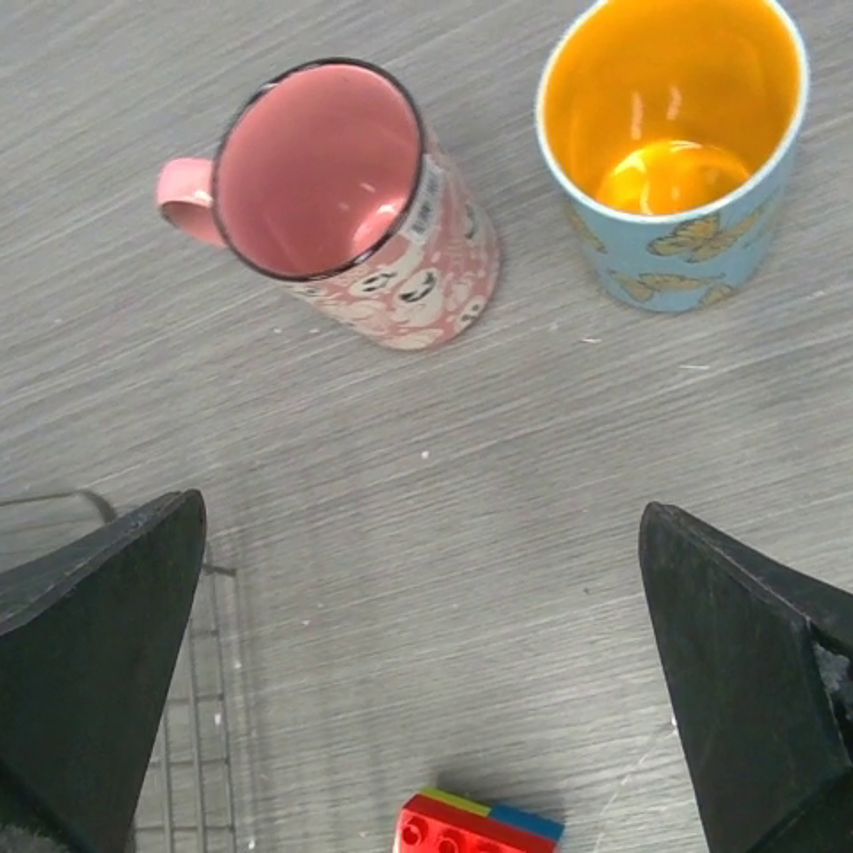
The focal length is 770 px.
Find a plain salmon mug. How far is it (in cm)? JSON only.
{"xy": [329, 194], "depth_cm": 33.5}
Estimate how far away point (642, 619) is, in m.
0.33
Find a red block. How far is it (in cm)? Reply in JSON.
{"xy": [450, 821], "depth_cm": 31.4}
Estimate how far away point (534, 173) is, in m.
0.38
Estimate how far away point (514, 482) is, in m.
0.36
